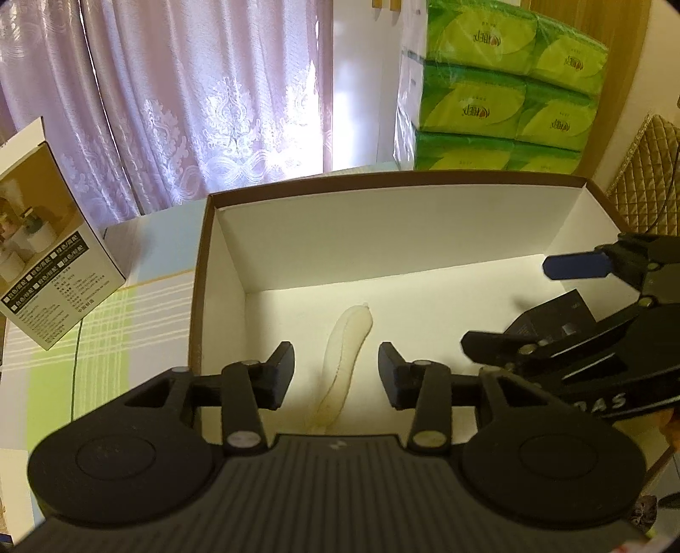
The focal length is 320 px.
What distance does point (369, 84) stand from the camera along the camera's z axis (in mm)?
1023

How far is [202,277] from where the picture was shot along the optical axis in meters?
0.162

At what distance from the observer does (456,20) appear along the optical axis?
0.219m

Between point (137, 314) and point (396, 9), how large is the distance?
0.748 metres

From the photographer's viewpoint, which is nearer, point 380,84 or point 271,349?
point 271,349

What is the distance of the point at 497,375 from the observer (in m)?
0.086

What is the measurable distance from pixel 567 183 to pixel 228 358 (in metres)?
0.322

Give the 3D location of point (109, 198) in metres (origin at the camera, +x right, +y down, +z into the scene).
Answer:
(-0.925, -0.298, 1.019)

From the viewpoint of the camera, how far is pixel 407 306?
0.919 feet

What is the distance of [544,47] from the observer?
0.228 m

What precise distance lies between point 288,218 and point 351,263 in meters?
0.077

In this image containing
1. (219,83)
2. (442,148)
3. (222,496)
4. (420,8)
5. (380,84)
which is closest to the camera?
(222,496)

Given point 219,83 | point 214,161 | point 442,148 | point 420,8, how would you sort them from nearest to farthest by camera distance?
point 420,8 → point 442,148 → point 219,83 → point 214,161

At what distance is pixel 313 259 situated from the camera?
0.262 metres

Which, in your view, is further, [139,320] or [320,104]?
[320,104]

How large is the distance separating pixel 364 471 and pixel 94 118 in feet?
4.067

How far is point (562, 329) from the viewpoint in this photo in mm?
212

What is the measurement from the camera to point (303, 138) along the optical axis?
1.191 metres

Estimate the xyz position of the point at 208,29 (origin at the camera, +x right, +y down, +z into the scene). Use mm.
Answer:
(-427, -802, 756)

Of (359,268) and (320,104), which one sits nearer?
(359,268)

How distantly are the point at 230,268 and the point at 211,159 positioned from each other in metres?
1.114

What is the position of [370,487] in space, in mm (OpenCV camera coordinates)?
(6, 38, 47)

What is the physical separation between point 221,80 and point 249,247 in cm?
100.4
